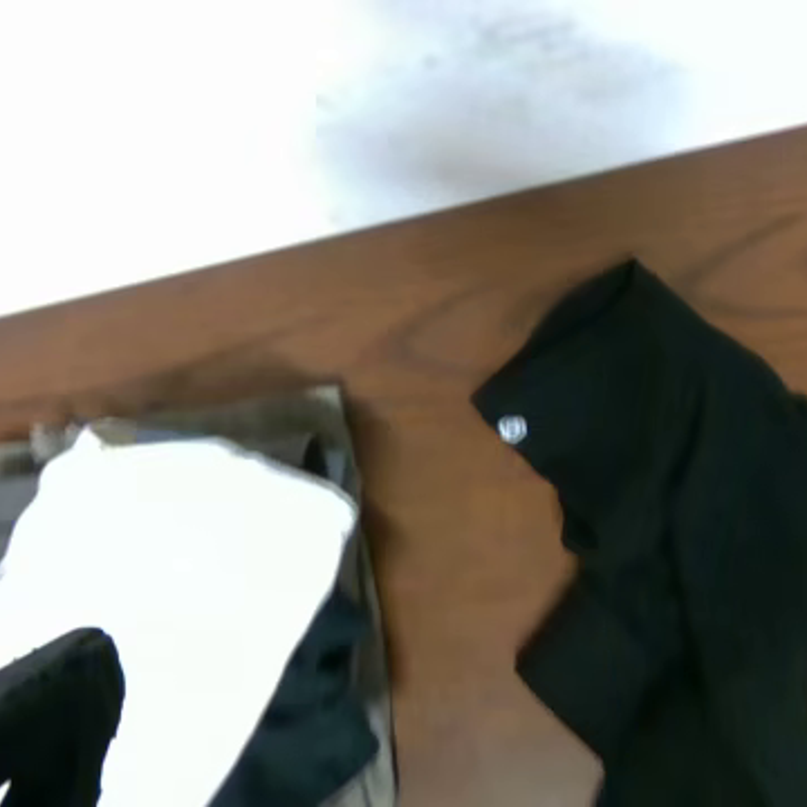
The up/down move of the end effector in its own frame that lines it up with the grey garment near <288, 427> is 15.5 centimetres down.
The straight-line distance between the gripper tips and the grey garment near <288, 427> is 40.7 centimetres.
